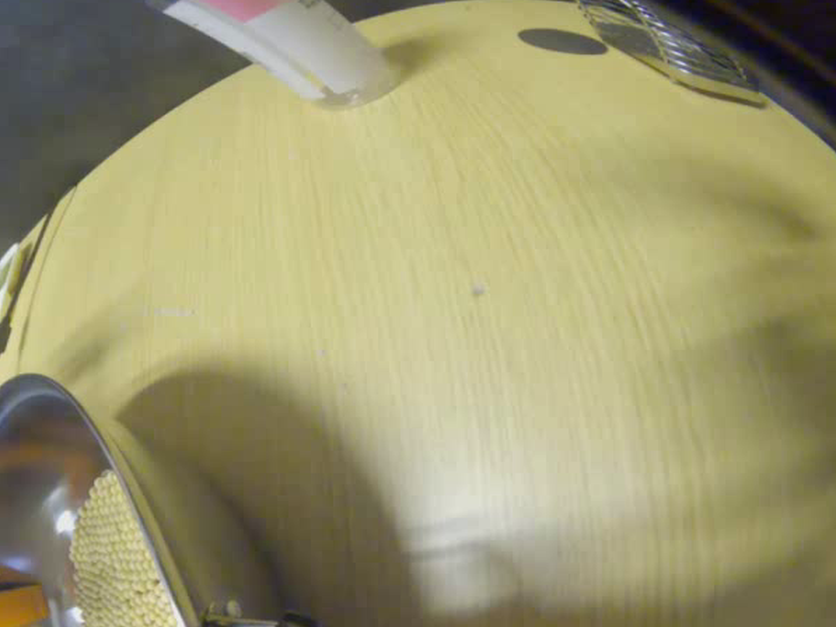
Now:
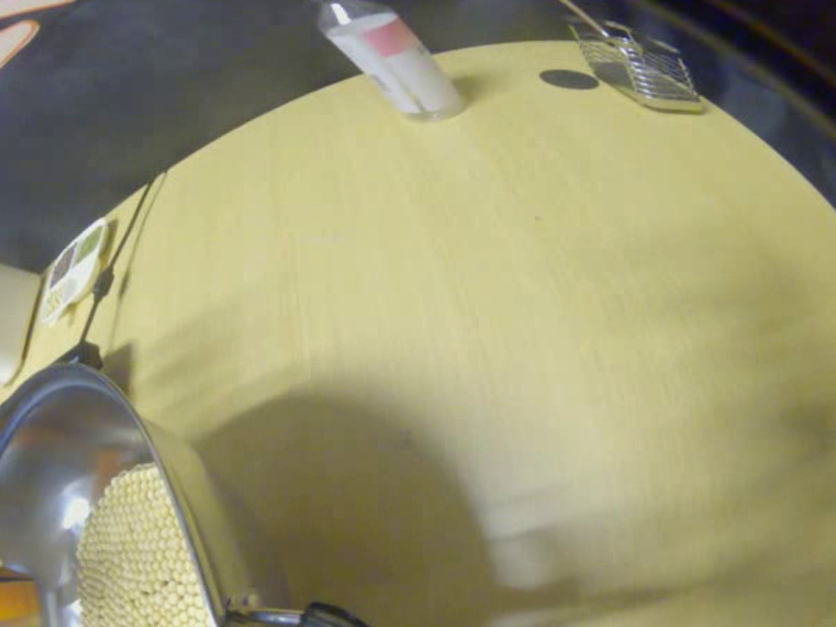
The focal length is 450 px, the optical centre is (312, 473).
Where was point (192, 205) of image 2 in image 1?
[85, 233]
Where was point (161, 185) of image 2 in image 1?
[67, 204]
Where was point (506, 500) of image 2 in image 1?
out of view
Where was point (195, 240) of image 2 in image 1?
[79, 285]
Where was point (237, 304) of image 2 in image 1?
[101, 390]
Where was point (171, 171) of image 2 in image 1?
[80, 183]
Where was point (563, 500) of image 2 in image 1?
out of view
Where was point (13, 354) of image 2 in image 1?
out of view
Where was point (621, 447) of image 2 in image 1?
out of view
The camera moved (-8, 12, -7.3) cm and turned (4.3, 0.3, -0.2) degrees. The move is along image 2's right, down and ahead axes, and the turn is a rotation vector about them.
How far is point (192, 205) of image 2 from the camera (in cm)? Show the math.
Same point in image 1: (85, 233)
Lens distortion: too large to triangulate
Estimated depth ≈ 42.9 cm
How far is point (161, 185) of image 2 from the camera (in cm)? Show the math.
Same point in image 1: (67, 204)
Lens distortion: too large to triangulate
Estimated depth ≈ 48.6 cm
